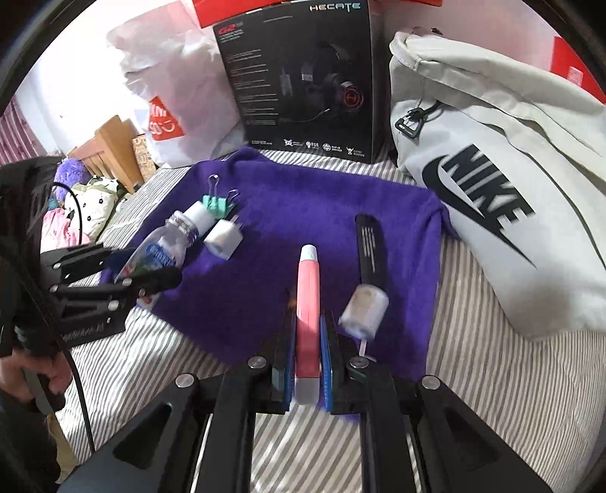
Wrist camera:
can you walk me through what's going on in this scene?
a gripper is closing around a slim item above a cloth laid on a striped surface, and a second hand-held gripper on the left is holding a clear bottle. a few small things, like a binder clip, lie on the cloth. a headset box, a plastic bag and a nike bag sit around the edges.
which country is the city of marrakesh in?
marrakesh is in morocco.
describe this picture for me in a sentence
two grippers are handling small items over a cloth on a striped surface, with a boxed headset and some bags behind them.
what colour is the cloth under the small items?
the cloth is purple.
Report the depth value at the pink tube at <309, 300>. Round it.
0.12 m.
